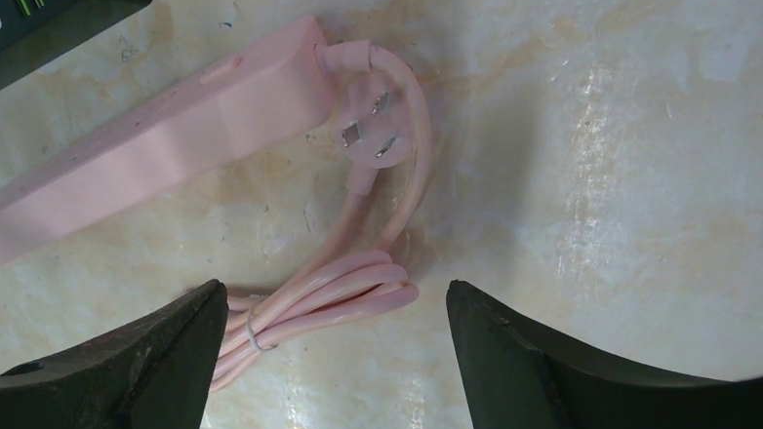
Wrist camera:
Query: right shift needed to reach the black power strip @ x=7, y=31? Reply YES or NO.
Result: NO
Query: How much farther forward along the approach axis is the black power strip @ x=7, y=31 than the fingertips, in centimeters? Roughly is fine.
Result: In the pointing direction, the distance still to close between the jaws and the black power strip @ x=7, y=31 is 10cm.
